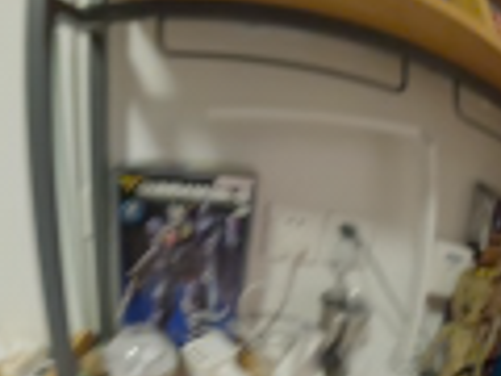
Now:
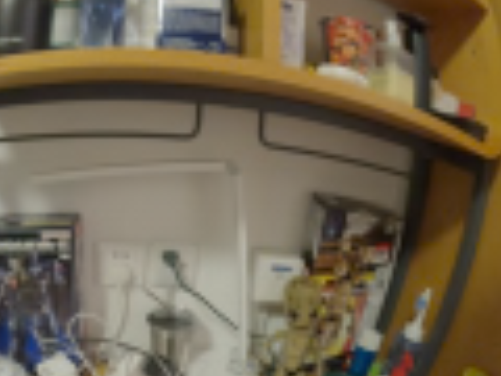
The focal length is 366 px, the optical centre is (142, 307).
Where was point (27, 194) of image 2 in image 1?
[190, 136]
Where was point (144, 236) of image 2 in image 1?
[323, 202]
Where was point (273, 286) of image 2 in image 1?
[444, 276]
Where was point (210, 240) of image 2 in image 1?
[389, 217]
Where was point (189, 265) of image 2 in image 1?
[365, 243]
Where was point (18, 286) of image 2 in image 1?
[177, 243]
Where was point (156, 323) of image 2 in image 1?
[330, 307]
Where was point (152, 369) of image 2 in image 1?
[331, 359]
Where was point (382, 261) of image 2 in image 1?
out of view
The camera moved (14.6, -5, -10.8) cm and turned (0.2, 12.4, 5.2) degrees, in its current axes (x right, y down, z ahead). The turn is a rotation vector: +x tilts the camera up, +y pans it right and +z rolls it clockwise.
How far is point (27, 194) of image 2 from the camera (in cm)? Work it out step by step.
Match in image 1: (190, 136)
Lens distortion: too large to triangulate
Depth: about 61.9 cm
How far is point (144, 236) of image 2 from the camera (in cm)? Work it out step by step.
Match in image 1: (323, 202)
Lens distortion: too large to triangulate
Depth: about 65.8 cm
